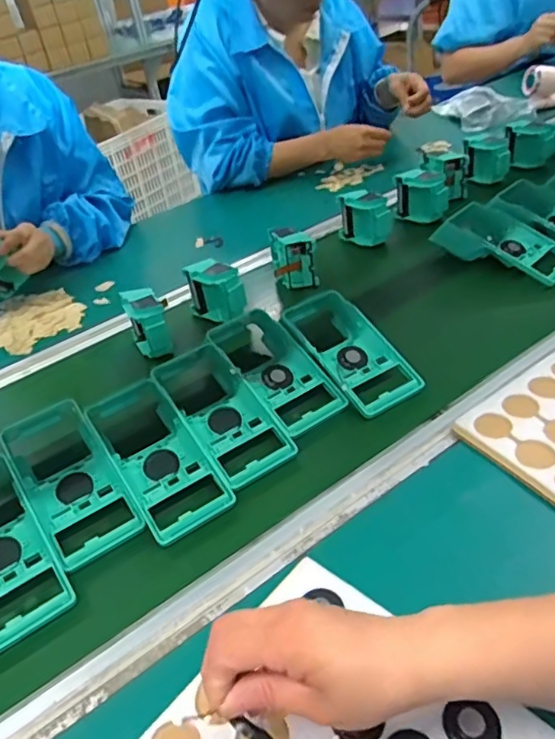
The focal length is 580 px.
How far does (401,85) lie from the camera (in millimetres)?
1162

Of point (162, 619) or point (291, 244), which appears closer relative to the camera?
point (162, 619)

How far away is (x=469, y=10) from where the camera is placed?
1.613 m

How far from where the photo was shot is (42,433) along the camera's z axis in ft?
2.076

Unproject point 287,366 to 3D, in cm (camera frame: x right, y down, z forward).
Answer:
(1.2, -0.3, 68.1)

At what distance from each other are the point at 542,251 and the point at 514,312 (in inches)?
3.90

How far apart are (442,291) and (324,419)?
0.293 m

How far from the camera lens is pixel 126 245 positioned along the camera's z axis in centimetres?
113.6

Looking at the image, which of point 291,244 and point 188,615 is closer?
point 188,615

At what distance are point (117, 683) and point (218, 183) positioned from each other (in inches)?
38.01

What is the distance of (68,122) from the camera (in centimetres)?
98.9

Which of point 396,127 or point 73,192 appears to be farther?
point 396,127

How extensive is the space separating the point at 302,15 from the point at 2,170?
0.632m

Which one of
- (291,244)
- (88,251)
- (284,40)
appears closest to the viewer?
(291,244)

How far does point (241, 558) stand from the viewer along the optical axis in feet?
1.622

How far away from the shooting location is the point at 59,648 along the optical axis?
18.36 inches

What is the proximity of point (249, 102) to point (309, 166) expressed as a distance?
173 millimetres

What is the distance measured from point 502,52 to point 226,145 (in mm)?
958

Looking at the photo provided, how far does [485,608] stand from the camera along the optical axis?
333 mm

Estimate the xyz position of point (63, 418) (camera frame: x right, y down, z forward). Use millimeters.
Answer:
(-236, 54, 645)

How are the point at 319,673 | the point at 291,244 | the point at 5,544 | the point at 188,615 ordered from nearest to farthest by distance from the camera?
1. the point at 319,673
2. the point at 188,615
3. the point at 5,544
4. the point at 291,244

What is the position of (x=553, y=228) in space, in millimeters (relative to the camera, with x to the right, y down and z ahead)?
(393, -201, 833)

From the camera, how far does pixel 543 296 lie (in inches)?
30.68
